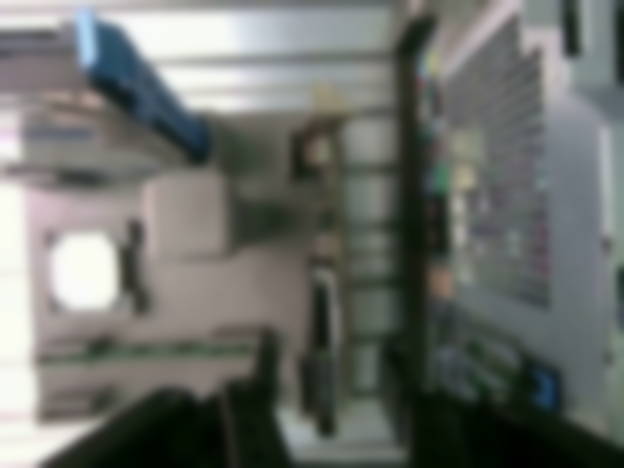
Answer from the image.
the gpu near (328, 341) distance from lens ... 8 inches
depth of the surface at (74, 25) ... 4 inches
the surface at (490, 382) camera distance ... 8 inches
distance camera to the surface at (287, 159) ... 9 inches
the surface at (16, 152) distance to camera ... 7 inches
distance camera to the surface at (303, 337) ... 11 inches
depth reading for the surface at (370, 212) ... 11 inches
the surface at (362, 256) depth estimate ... 11 inches
